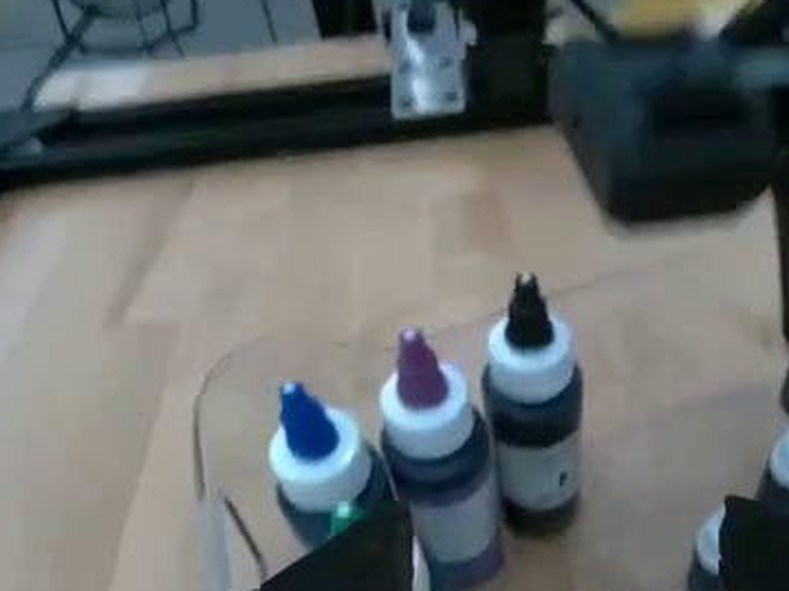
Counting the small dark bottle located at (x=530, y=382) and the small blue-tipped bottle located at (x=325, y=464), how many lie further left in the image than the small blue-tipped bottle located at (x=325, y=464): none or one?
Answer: none
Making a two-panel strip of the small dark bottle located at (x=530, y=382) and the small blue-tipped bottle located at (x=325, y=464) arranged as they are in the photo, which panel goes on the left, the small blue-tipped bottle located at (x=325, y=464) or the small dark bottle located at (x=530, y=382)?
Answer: the small blue-tipped bottle
